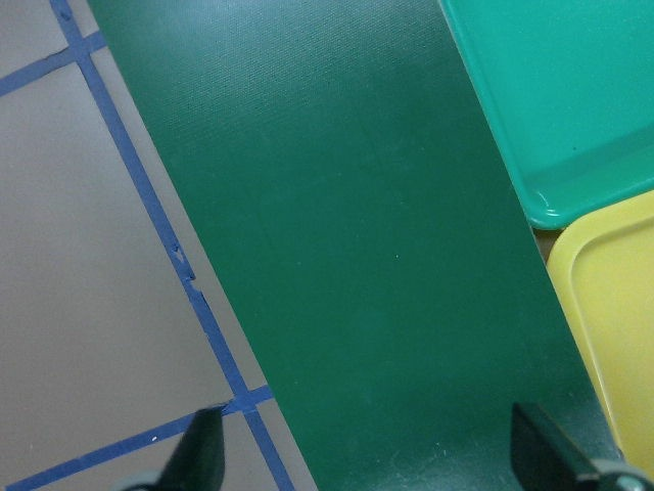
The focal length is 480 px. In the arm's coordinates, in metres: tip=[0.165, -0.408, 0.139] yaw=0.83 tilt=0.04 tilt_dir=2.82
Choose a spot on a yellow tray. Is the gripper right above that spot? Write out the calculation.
Yellow tray: at (600, 266)
Where the gripper would land: (356, 351)
Error right in the picture ≈ 0.154 m
Error up in the picture ≈ 0.031 m
Picture right, in the arm's axes = (cos(yaw), sin(yaw)) = (cos(0.83), sin(0.83)) = (0.675, 0.738)
Picture up, in the arm's axes = (-sin(yaw), cos(yaw)) = (-0.738, 0.675)
Move = error right × picture right + error up × picture up = 0.154 × (0.675, 0.738) + 0.031 × (-0.738, 0.675) = (0.081, 0.135) m
Target = tip + move = (0.165, -0.408) + (0.081, 0.135) = (0.246, -0.273) m
Distance to move = √(0.081² + 0.135²) = 0.157 m
Lined up (within 0.02 m)? 0.157 ≥ 0.02, so no
